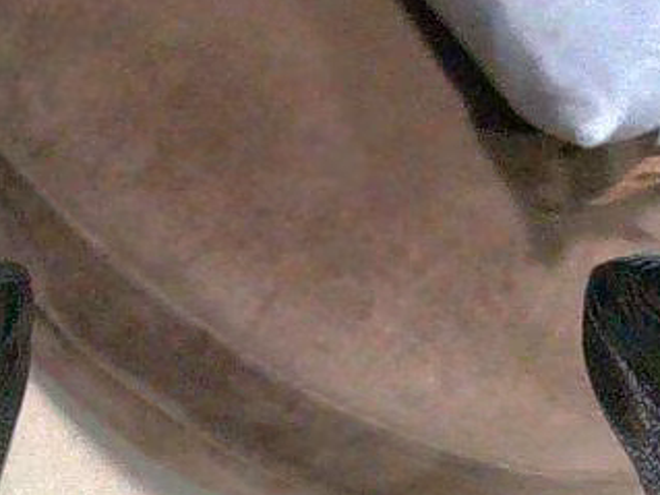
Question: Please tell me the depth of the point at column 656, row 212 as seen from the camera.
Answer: Its depth is about 510 millimetres.

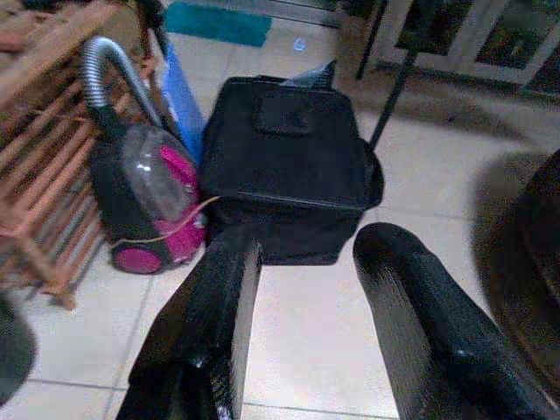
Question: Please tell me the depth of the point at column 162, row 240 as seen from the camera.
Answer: Its depth is about 700 millimetres.

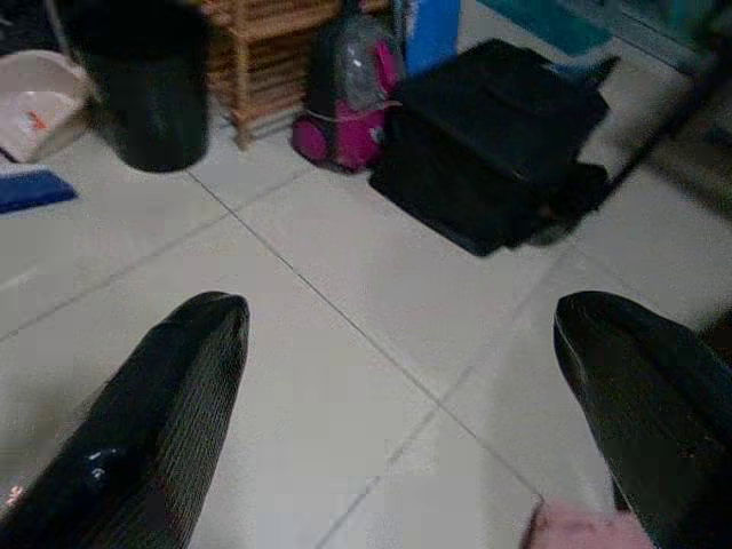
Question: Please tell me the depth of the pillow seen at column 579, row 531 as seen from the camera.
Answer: Its depth is about 621 millimetres.

